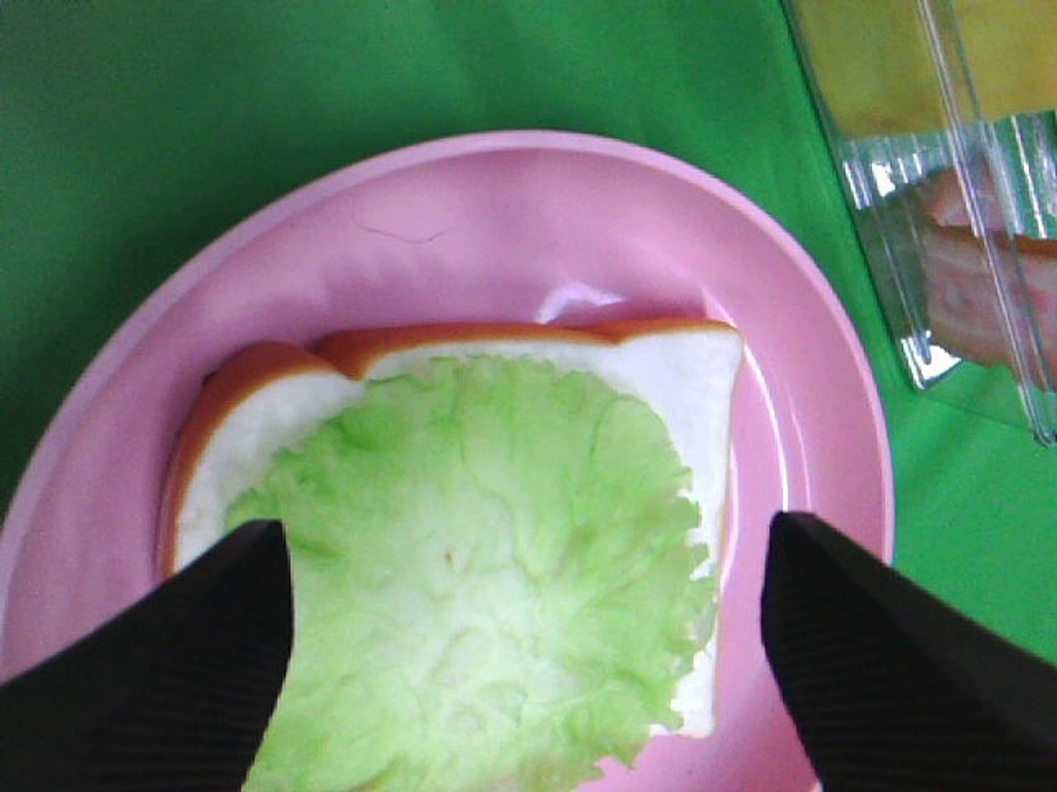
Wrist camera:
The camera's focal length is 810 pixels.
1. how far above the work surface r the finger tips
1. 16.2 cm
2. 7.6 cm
2
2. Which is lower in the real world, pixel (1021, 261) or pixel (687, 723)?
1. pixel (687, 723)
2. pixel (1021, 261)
1
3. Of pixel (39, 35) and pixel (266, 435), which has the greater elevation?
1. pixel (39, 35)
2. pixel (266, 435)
2
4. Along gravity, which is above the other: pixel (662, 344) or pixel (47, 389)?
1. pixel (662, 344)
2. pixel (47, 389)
1
